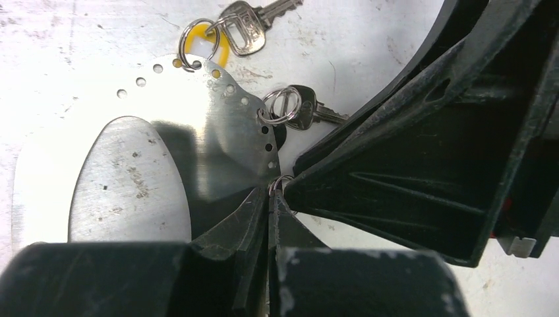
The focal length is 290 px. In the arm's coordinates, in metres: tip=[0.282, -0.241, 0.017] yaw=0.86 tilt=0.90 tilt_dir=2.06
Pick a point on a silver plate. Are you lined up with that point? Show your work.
Silver plate: pixel (196, 107)
Where the gripper would land if it went straight down: (261, 191)
Error right in the picture: about -0.035 m
Error up in the picture: about 0.044 m
Picture right, in the arm's axes = (cos(yaw), sin(yaw)) = (cos(0.86), sin(0.86)) = (0.652, 0.758)
Picture up, in the arm's axes = (-sin(yaw), cos(yaw)) = (-0.758, 0.652)
Move = error right * picture right + error up * picture up = -0.035 * (0.652, 0.758) + 0.044 * (-0.758, 0.652) = (-0.056, 0.002) m
Target = tip + move = (0.282, -0.241) + (-0.056, 0.002) = (0.226, -0.239) m
Length of the move = sqrt((-0.056)^2 + 0.002^2) = 0.056 m
Lined up (within 0.02 m)? 0.056 >= 0.02, so no
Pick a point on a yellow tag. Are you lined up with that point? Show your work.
Yellow tag: pixel (196, 32)
Where the gripper would land if it went straight down: (261, 191)
Error right in the picture: about -0.034 m
Error up in the picture: about 0.080 m
Picture right, in the arm's axes = (cos(yaw), sin(yaw)) = (cos(0.86), sin(0.86)) = (0.652, 0.758)
Picture up, in the arm's axes = (-sin(yaw), cos(yaw)) = (-0.758, 0.652)
Move = error right * picture right + error up * picture up = -0.034 * (0.652, 0.758) + 0.080 * (-0.758, 0.652) = (-0.083, 0.026) m
Target = tip + move = (0.282, -0.241) + (-0.083, 0.026) = (0.199, -0.215) m
Length of the move = sqrt((-0.083)^2 + 0.026^2) = 0.087 m
Lined up (within 0.02 m)? 0.087 >= 0.02, so no
